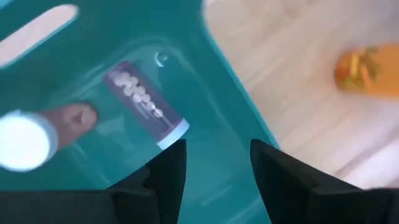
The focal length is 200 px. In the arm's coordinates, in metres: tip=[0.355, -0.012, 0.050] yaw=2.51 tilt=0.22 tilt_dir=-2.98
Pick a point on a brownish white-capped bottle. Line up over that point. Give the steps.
Brownish white-capped bottle: pixel (43, 130)
Going straight down, the gripper lands at: (203, 124)
Error right in the picture: about -0.084 m
Error up in the picture: about 0.015 m (as if seen from straight overhead; perspective puts the point's pixel below the landing spot)
Picture right, in the arm's axes = (cos(yaw), sin(yaw)) = (cos(2.51), sin(2.51)) = (-0.807, 0.590)
Picture up, in the arm's axes = (-sin(yaw), cos(yaw)) = (-0.590, -0.807)
Move = error right * picture right + error up * picture up = -0.084 * (-0.807, 0.590) + 0.015 * (-0.590, -0.807) = (0.059, -0.062) m
New position = tip + move = (0.355, -0.012) + (0.059, -0.062) = (0.414, -0.074) m
Distance to move = sqrt(0.059^2 + (-0.062)^2) = 0.086 m
Lined up before the move (within 0.02 m)? 0.086 >= 0.02, so no
